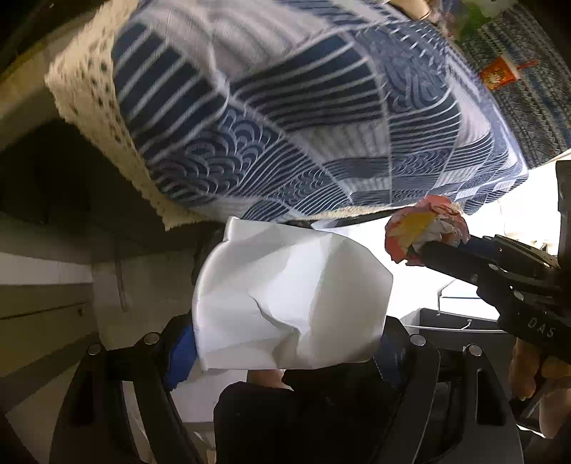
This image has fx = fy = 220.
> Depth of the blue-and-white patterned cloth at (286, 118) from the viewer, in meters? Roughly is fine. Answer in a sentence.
The blue-and-white patterned cloth at (286, 118) lies at roughly 0.13 m from the camera.
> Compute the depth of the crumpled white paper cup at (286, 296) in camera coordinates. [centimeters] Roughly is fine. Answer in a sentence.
The distance between the lens and the crumpled white paper cup at (286, 296) is 9 cm.
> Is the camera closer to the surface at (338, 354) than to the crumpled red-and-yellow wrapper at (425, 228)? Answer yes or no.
yes
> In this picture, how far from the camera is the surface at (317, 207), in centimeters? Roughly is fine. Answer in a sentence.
In camera coordinates, the surface at (317, 207) has a depth of 34 cm.
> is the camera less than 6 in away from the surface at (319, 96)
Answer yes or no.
yes
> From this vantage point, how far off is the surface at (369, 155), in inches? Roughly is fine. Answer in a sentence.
The range from the camera to the surface at (369, 155) is 8 in.
